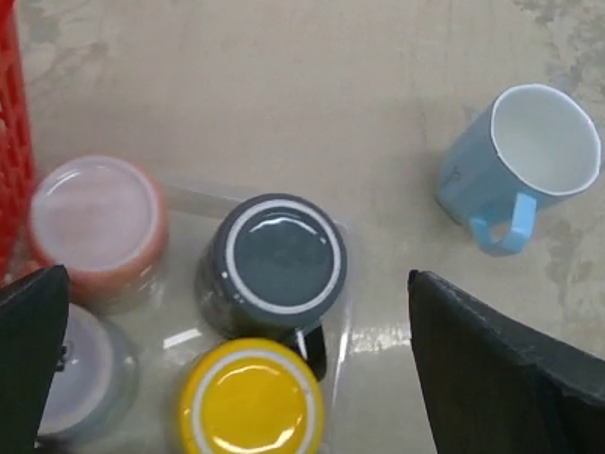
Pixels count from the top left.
**Question:** If something were placed exactly halfway between the blue-grey mug at (526,155) and the yellow mug at (250,400), would it appear to the right of the blue-grey mug at (526,155)?
**Answer:** No.

**Question:** Would light from a torch held at the yellow mug at (250,400) have to travel right or left across the picture to reach the handle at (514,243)?
**Answer:** Right.

**Question:** If objects were handed over in order from the top of the image to the bottom, which of the yellow mug at (250,400) or the blue-grey mug at (526,155) would be handed over last?
**Answer:** The yellow mug.

**Question:** In a y-up frame laid over the photo, is the y component of the offset vector from the handle toward the yellow mug at (250,400) negative or positive?
**Answer:** Negative.

**Question:** Coming at the handle from the side nearest the gripper: is that from the right or left in the image?
**Answer:** Left.

**Question:** To reach the blue-grey mug at (526,155) from the image centre, should the gripper move towards or away from the image's right edge?
**Answer:** Towards.

